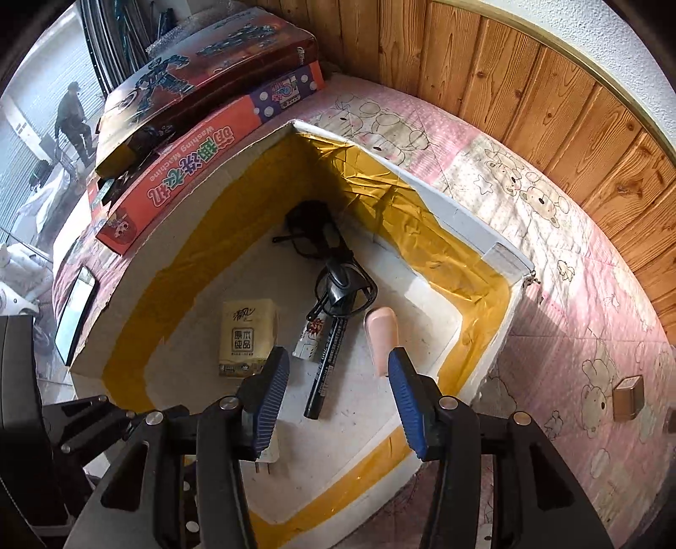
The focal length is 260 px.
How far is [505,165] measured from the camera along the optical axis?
30.8cm

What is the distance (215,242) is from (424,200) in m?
0.180

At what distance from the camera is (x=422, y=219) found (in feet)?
0.597

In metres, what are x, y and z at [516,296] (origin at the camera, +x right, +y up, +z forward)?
(0.111, -0.006, 0.134)

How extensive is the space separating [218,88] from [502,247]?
0.443 m

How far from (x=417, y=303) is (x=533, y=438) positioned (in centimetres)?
19.9

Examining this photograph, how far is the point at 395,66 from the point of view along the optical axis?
34.7cm

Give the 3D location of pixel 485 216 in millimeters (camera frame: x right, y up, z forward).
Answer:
(184, 87, 279)

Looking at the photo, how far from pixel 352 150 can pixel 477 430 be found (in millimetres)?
185

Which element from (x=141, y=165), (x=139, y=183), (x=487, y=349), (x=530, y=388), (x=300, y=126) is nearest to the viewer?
(x=487, y=349)

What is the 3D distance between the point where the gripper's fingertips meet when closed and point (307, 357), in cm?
10.7

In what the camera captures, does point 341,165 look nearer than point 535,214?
Yes

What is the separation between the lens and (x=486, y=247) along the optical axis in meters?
0.150

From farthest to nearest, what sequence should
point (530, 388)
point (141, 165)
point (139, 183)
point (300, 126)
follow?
point (141, 165)
point (139, 183)
point (530, 388)
point (300, 126)

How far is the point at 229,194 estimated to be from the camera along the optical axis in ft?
0.643

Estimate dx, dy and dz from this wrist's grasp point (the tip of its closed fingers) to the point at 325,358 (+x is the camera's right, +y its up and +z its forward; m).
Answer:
(-0.012, -0.027, 0.095)

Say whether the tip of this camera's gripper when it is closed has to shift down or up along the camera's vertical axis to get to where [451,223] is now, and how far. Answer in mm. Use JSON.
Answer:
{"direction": "up", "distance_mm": 80}

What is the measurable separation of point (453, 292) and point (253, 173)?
0.682 ft

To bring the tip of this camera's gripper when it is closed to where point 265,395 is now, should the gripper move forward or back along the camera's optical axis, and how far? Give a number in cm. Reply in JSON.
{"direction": "back", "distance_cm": 4.8}

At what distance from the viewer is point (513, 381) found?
0.699 feet

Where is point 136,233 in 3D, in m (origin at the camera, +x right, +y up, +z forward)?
(-0.306, 0.080, 0.301)

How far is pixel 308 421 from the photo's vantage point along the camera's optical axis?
21.8 cm

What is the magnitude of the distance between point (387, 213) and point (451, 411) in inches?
6.91

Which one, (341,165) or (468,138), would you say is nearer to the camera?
(341,165)

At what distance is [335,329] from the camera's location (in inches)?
9.14

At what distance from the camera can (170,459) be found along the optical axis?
51 millimetres

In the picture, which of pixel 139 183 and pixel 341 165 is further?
pixel 139 183
